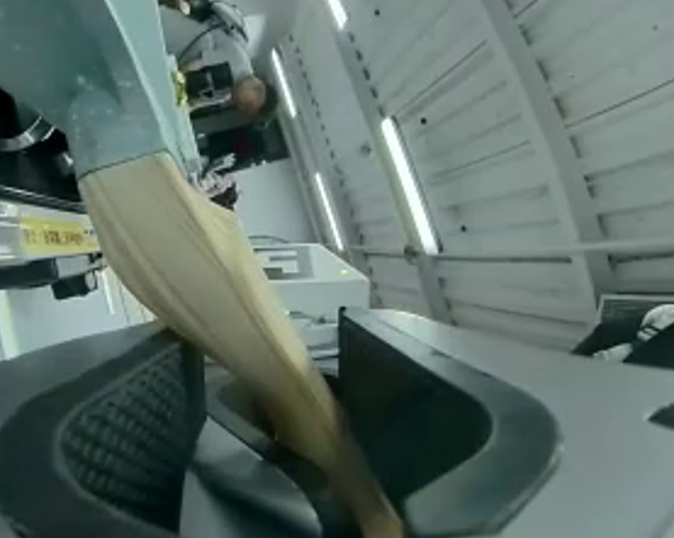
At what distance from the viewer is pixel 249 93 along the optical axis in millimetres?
1764

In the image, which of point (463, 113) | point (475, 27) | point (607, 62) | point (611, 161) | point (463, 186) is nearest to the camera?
point (607, 62)

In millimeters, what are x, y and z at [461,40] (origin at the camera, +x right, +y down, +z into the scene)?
(940, -1514, 2209)

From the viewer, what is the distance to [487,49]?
2059 millimetres

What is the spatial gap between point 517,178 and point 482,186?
0.376m

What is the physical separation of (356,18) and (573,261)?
9.800 ft

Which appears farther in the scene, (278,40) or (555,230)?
(278,40)

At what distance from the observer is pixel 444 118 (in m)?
2.804

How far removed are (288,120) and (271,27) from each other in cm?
121.5

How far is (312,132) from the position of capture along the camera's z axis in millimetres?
4457

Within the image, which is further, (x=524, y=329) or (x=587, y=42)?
(x=524, y=329)

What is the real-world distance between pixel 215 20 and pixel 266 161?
3.039m

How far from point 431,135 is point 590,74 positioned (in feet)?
5.182

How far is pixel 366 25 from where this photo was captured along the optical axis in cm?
310.6

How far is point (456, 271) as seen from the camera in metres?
3.545

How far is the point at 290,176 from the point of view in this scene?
467.2 centimetres

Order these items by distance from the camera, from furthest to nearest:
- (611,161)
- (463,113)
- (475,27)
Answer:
(463,113), (475,27), (611,161)

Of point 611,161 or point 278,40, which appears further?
point 278,40

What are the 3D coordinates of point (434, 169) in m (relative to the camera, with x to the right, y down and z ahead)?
(0.896, -0.854, 3.251)

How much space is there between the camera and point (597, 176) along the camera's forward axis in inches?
72.92

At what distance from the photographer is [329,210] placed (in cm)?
475.2

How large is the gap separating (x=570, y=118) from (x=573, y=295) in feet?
3.693

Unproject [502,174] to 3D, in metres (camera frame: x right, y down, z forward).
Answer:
(1.187, -0.605, 2.516)
